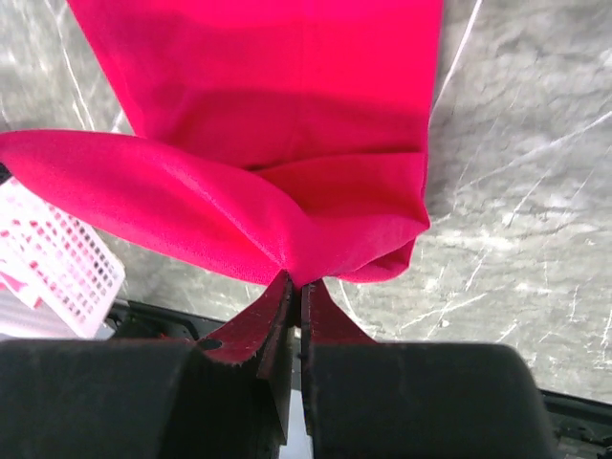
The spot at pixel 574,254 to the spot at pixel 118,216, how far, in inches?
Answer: 11
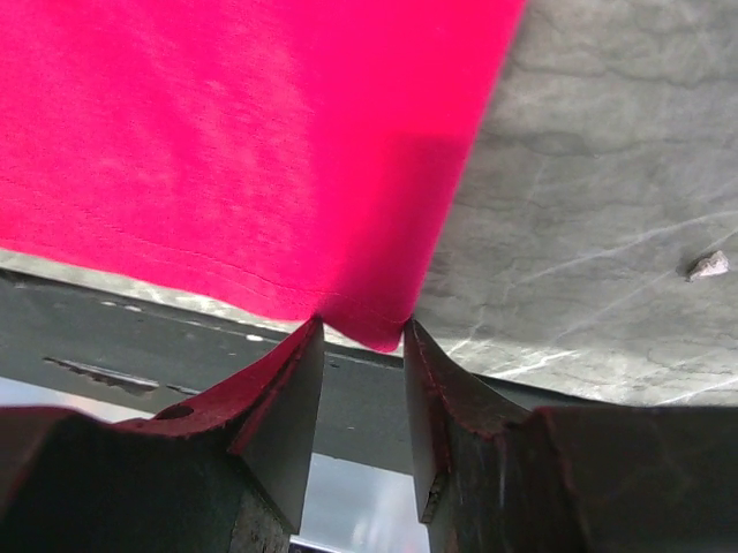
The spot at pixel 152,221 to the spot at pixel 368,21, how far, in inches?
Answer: 3
